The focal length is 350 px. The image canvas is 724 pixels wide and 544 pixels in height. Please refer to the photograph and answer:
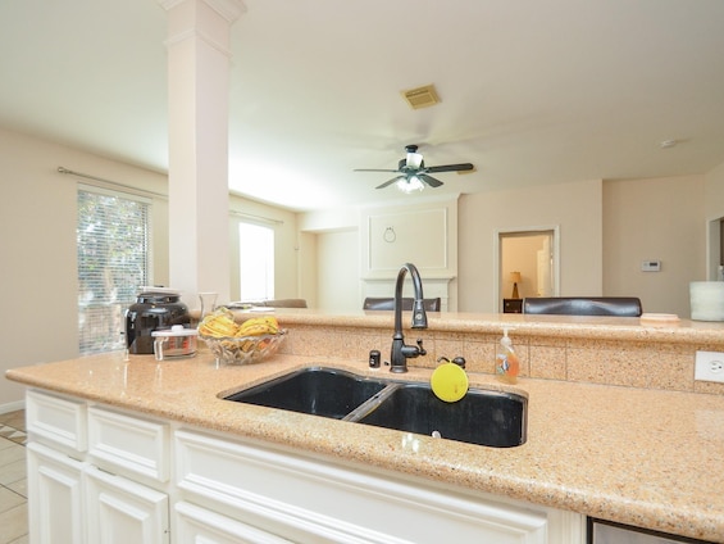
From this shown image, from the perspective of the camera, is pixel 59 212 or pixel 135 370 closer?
pixel 135 370

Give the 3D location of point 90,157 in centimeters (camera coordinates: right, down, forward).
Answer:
(-280, -118, 365)

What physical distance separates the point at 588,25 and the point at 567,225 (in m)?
3.28

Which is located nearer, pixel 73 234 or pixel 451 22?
pixel 451 22

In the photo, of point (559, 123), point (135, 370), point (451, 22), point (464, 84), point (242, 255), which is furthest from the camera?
point (242, 255)

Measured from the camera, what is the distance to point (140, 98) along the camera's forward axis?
8.58ft

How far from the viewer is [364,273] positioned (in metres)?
5.88

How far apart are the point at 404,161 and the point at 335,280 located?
3.86 meters

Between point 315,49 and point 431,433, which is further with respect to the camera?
point 315,49

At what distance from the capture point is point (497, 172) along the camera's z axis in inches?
169

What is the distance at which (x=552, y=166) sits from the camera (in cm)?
404

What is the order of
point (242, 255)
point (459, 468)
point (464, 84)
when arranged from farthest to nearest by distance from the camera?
point (242, 255) > point (464, 84) > point (459, 468)

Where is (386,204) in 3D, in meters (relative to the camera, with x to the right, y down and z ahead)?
(0.40, -1.10, 5.75)

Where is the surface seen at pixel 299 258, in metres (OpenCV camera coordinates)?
(-1.18, -0.25, 6.63)

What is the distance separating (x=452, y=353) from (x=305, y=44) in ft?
6.37

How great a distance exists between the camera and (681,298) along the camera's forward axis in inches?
173

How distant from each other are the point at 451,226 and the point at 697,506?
199 inches

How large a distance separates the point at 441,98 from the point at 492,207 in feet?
9.51

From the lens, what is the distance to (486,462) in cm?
53

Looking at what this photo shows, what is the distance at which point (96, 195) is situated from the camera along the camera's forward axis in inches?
146

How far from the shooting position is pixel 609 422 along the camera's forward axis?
684 mm

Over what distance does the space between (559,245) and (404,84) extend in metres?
3.42

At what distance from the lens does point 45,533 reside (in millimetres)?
1078
